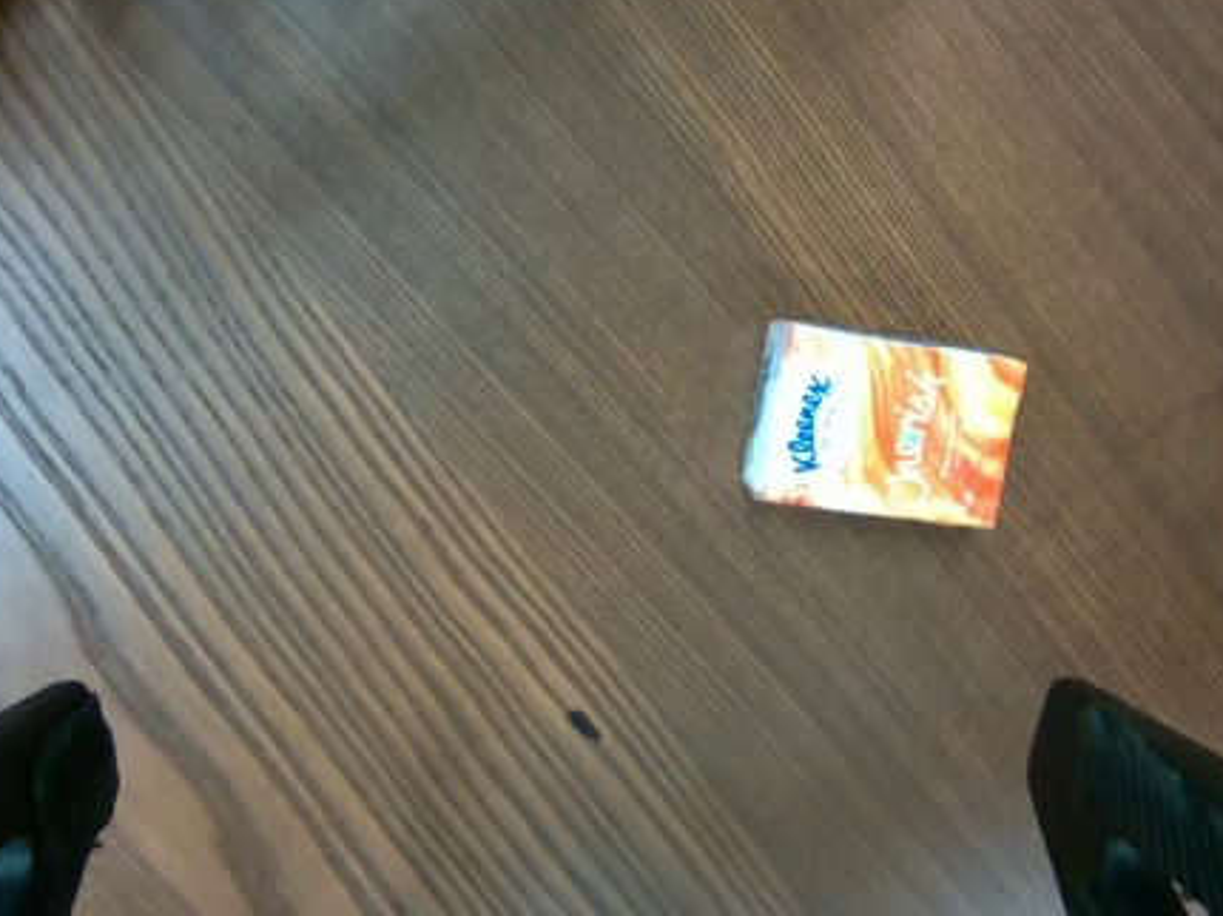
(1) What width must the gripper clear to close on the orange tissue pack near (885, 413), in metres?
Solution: 0.050 metres, roughly.
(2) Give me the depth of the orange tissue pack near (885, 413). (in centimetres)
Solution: Roughly 26.3 centimetres.
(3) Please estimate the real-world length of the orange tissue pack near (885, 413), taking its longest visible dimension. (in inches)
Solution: About 2.9 inches, I think.
